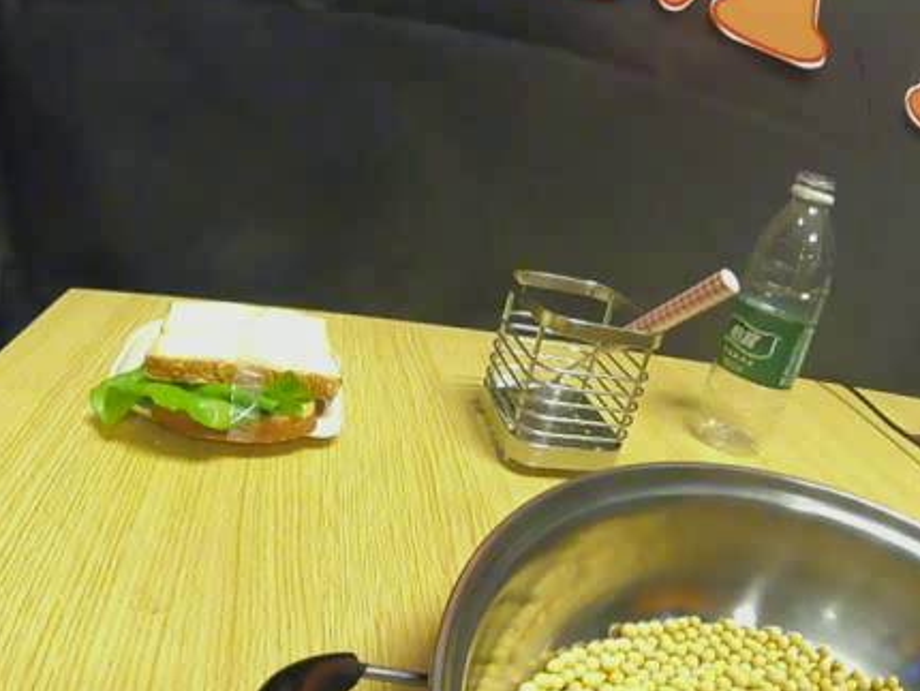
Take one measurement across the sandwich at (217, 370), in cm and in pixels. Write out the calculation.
Actual span ≈ 10.4 cm
Opposite edges: (144, 362), (342, 384)
Span in the image = √((342 - 144)² + (384 - 362)²) = 199 px
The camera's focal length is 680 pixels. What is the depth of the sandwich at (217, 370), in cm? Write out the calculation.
Distance from the camera = focal length · actual span / span in the image = 680 · 10.4 / 199 = 35.5 cm
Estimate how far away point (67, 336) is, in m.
0.446
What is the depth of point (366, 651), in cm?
23.8
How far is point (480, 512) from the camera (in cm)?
34.0
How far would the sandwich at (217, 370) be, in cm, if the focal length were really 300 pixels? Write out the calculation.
Distance from the camera = focal length · actual span / span in the image = 300 · 10.4 / 199 = 15.7 cm
